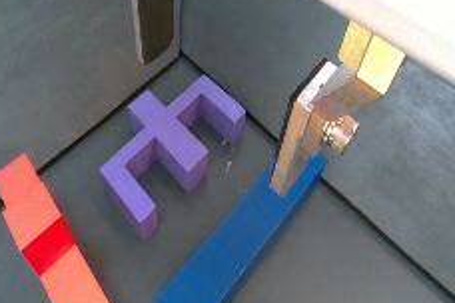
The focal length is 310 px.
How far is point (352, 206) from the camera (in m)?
0.331
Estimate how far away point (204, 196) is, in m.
0.337
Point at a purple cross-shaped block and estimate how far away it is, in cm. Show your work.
Location: (162, 136)
Opposite edges: (114, 198), (217, 87)
Size in the image = √((217 - 114)² + (198 - 87)²) = 151 px
Real size ≈ 15.4 cm
Depth = focal length × real size / size in the image = 310 × 15.4 / 151 = 31.6 cm
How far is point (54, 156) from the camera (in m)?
0.354
